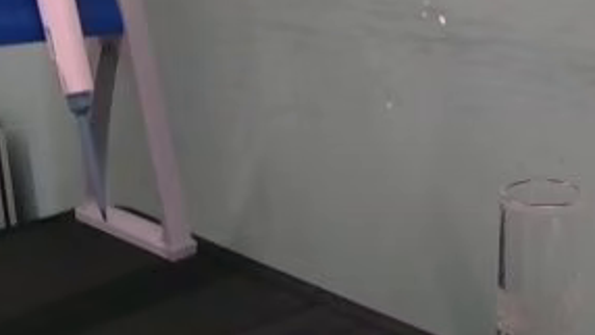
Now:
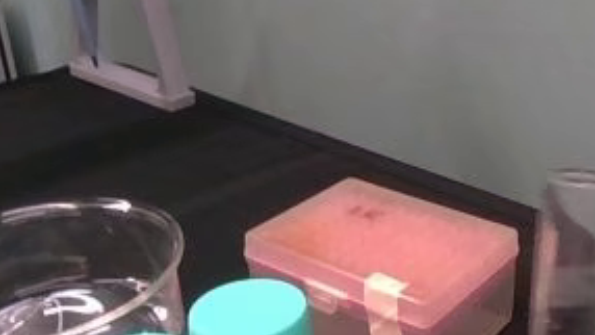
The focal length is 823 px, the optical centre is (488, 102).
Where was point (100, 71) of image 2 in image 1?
[107, 220]
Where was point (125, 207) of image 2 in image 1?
out of view
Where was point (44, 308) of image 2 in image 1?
out of view
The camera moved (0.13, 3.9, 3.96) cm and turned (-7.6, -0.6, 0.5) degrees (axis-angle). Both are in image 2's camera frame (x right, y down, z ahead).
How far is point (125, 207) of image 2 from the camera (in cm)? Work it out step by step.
Match in image 1: out of view, so can't triangulate
Depth: about 30.4 cm
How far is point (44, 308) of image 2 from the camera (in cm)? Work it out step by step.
Match in image 1: out of view, so can't triangulate
Depth: about 29.6 cm
